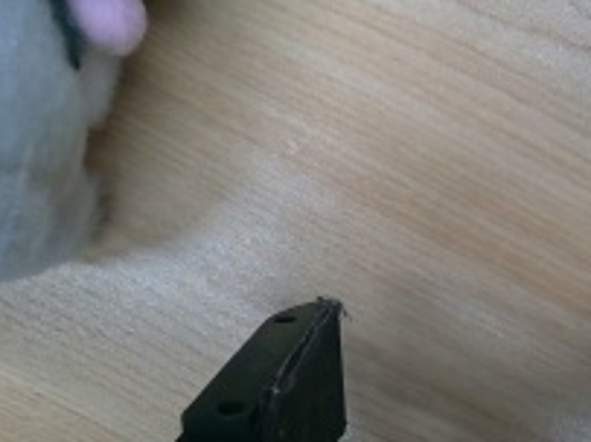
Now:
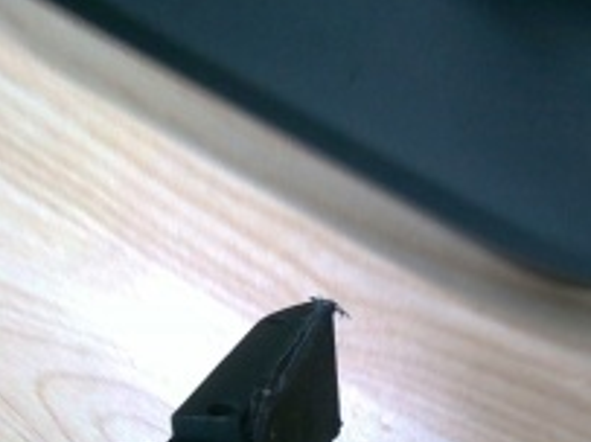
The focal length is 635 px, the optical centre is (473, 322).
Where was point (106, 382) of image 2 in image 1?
out of view
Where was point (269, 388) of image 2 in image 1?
on the gripper
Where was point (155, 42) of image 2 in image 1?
out of view
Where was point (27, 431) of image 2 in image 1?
out of view
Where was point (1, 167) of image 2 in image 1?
out of view
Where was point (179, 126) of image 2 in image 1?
out of view
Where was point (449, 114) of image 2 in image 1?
out of view
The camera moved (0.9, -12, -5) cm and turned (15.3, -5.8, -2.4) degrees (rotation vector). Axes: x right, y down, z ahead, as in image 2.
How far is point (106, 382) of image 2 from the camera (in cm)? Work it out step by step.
Same point in image 1: out of view, so can't triangulate
Estimated depth ≈ 17.5 cm
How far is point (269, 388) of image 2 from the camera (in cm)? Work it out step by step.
Same point in image 1: it moves with the camera, so can't triangulate
Estimated depth ≈ 7.4 cm
